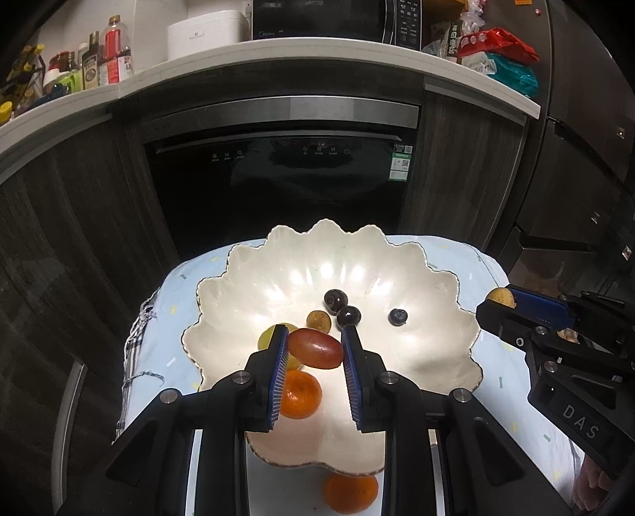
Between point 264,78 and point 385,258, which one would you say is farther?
point 264,78

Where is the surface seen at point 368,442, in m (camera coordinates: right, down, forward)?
(0.044, 0.140, 0.159)

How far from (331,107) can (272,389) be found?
45.7 cm

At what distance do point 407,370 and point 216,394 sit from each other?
21.5cm

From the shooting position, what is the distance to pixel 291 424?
0.595 ft

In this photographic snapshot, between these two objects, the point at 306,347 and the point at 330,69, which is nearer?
the point at 306,347

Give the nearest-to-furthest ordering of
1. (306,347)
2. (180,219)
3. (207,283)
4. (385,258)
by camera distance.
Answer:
1. (306,347)
2. (207,283)
3. (385,258)
4. (180,219)

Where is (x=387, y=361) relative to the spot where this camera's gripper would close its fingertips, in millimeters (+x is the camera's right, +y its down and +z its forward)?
(77, 60, 106)

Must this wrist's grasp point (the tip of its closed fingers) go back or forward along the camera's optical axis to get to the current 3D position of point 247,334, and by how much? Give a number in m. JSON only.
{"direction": "forward", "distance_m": 0.122}

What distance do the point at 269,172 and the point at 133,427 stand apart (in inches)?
19.34

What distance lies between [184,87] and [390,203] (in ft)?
1.68

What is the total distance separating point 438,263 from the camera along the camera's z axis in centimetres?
35.3

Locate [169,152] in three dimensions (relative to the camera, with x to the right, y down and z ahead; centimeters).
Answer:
(-30.7, -25.2, 40.4)

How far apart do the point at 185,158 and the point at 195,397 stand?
50.8 centimetres

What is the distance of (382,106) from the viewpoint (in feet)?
1.21

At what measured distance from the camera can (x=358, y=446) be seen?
0.507ft

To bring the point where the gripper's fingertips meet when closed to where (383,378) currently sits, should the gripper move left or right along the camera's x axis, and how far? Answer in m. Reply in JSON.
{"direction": "right", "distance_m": 0.023}

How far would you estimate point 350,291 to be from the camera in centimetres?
30.6

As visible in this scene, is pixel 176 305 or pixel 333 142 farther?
pixel 333 142

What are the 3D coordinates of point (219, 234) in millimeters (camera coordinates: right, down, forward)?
(-235, -90, 567)

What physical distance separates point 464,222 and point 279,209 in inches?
19.26

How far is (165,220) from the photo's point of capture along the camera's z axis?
521 millimetres

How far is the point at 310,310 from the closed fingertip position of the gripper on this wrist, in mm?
155

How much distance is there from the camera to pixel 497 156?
419 millimetres

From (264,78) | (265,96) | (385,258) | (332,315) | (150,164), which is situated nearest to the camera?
(332,315)

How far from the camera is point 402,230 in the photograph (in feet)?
1.90

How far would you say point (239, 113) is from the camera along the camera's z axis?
37.0 cm
